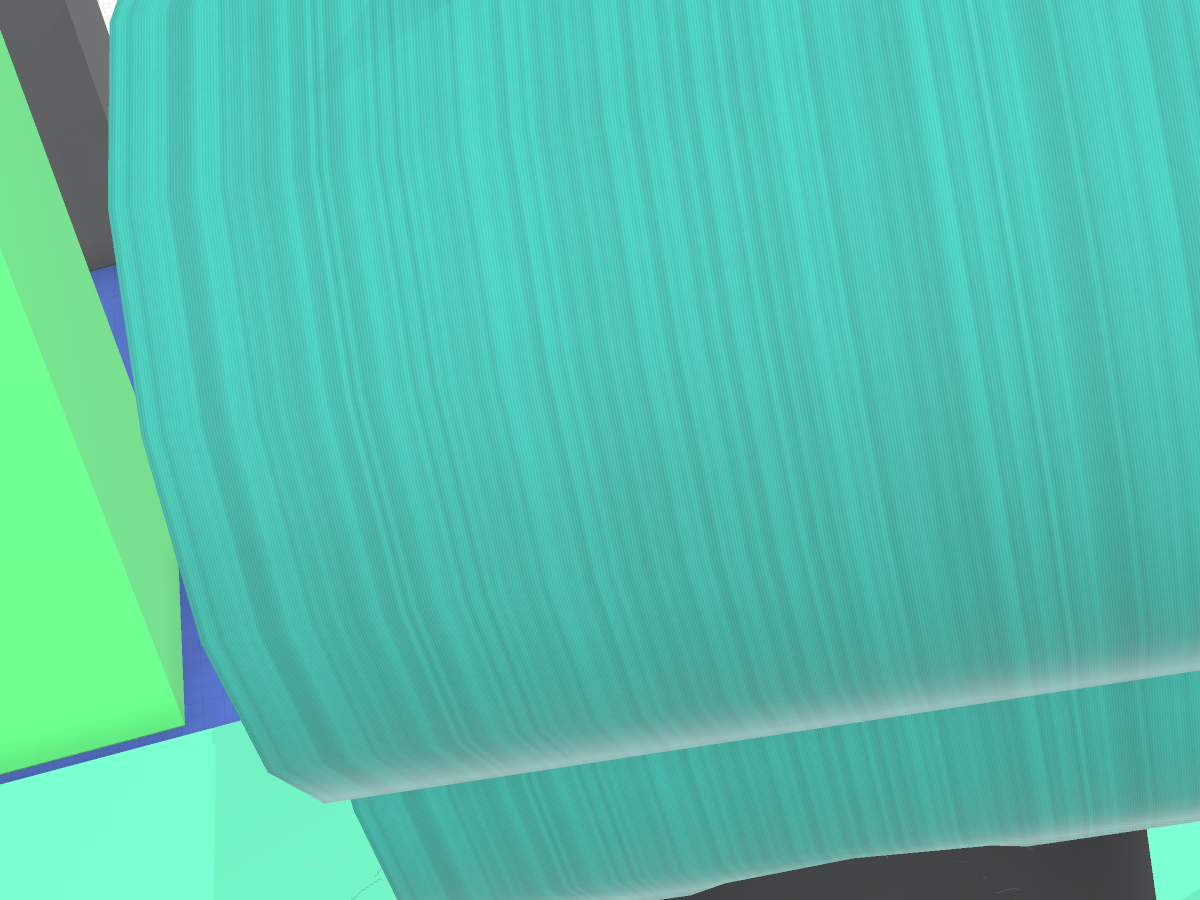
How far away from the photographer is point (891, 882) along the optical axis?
35.6 cm

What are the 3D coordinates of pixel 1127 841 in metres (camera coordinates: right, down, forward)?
(0.072, 0.054, 0.383)

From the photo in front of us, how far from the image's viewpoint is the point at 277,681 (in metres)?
0.287

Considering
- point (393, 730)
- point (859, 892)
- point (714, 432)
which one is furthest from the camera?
point (859, 892)

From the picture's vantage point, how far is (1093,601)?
282 mm

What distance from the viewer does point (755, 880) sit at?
359mm

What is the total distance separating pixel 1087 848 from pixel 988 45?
0.142m

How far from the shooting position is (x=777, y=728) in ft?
1.017

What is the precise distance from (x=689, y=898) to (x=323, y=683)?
96mm

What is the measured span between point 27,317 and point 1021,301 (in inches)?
65.23

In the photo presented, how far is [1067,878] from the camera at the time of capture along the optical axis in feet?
1.212

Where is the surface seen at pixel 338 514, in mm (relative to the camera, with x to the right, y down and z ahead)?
(-26, 6, 276)

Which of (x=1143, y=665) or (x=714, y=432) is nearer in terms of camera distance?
(x=714, y=432)

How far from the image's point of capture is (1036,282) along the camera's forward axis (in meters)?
0.262

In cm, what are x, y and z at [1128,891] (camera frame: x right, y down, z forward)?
(7.3, 6.1, 38.6)

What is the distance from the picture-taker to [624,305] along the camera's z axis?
0.267m

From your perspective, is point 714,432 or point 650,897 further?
point 650,897

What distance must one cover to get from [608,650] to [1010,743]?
0.065m

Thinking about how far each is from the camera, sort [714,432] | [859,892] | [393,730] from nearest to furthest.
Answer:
[714,432] → [393,730] → [859,892]

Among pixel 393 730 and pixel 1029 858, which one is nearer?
pixel 393 730

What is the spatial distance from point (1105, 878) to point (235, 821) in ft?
0.951

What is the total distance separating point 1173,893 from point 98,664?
155.1 centimetres

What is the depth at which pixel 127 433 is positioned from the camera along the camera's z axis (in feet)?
7.063
